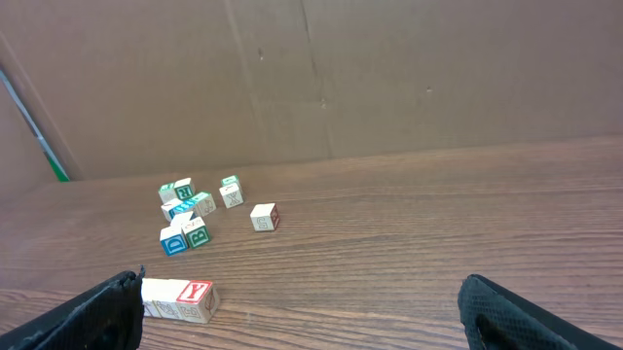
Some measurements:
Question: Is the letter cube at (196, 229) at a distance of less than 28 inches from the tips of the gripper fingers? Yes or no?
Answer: Yes.

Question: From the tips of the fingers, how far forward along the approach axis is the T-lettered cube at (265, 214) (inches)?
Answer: ~12.5 inches.

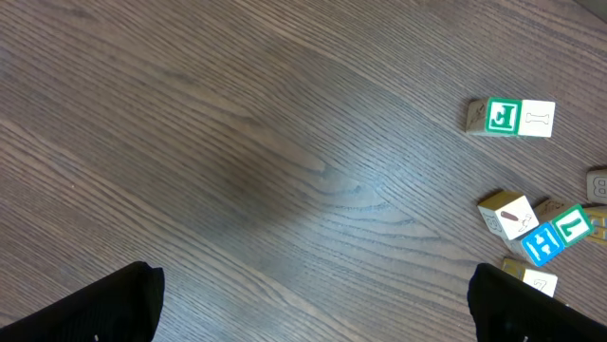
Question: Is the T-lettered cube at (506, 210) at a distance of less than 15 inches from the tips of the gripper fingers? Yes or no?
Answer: Yes.

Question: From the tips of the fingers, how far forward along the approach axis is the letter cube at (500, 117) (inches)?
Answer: ~7.4 inches.

